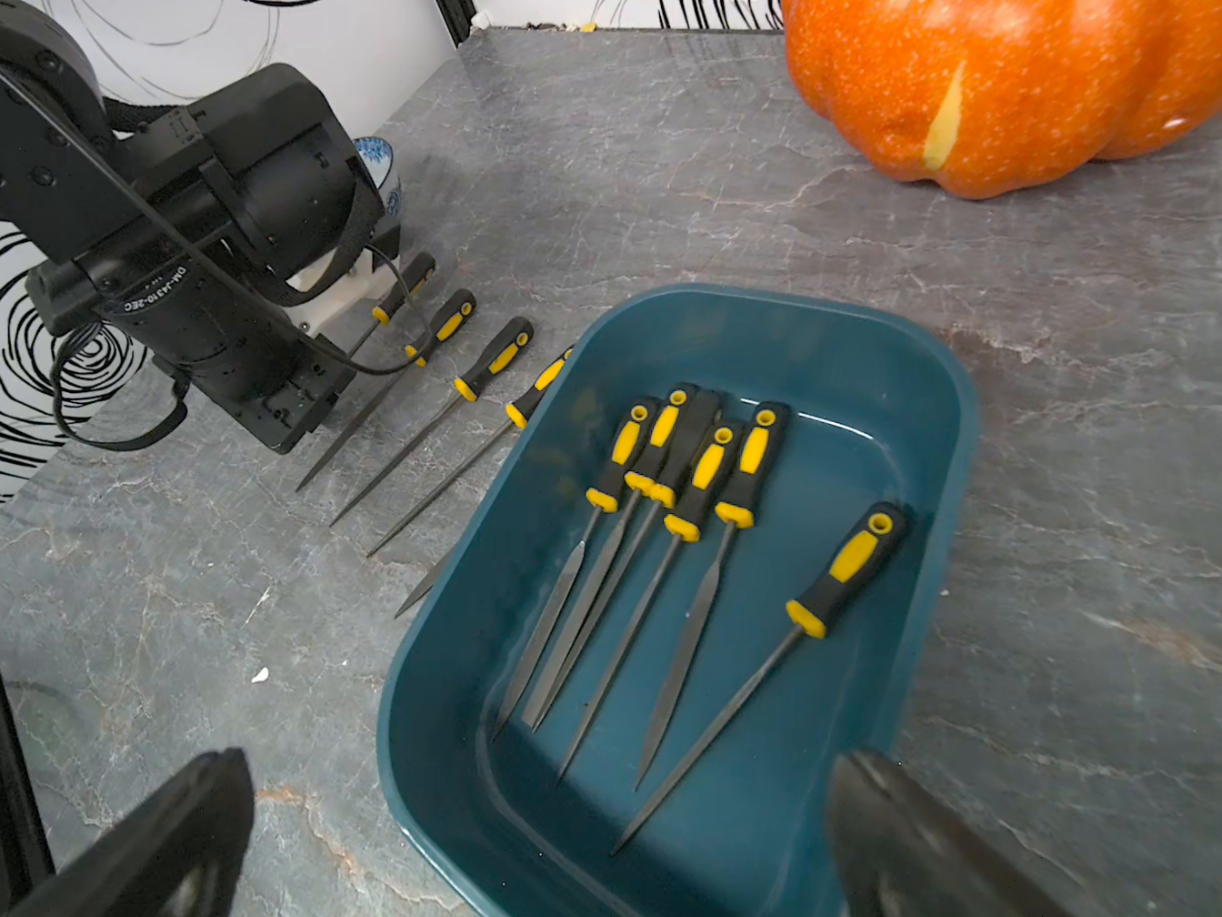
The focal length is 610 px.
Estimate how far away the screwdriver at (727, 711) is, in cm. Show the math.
Physical size ≈ 17.2 cm
Edges: (611, 851), (899, 508)
Size in pixels = √((899 − 611)² + (851 − 508)²) = 448 px
Depth = focal length × physical size / size in pixels = 610 × 17.2 / 448 = 23.4 cm
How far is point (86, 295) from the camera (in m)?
0.245
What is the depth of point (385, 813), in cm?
28.1
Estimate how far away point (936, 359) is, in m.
0.227
